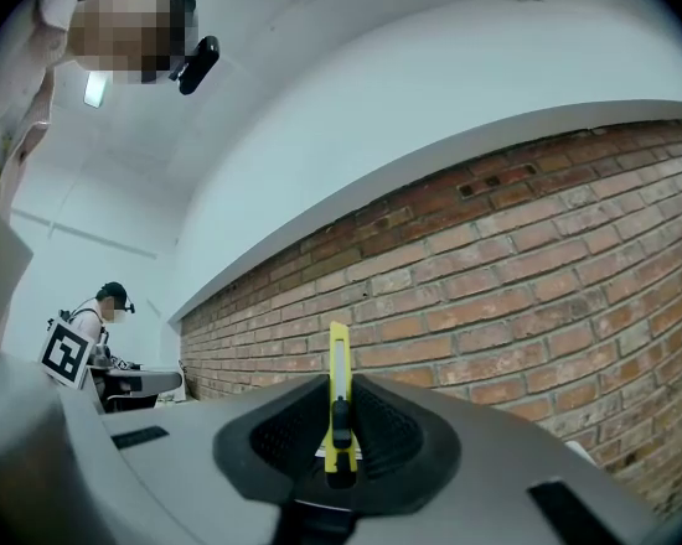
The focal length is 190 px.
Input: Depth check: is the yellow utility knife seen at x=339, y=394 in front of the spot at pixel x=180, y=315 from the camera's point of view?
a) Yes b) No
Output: a
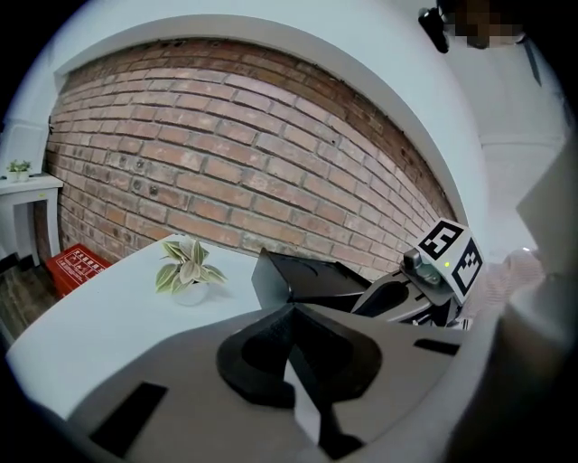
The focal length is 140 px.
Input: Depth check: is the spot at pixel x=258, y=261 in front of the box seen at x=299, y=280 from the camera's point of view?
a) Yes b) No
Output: b
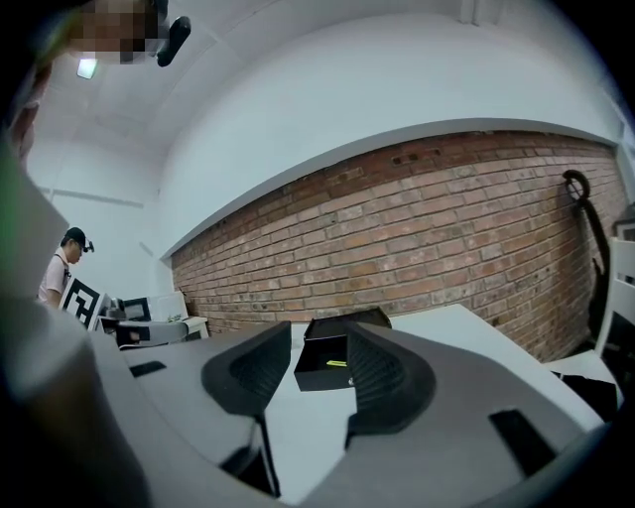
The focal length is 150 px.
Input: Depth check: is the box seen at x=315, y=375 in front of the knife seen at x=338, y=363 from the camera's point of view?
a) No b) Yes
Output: b
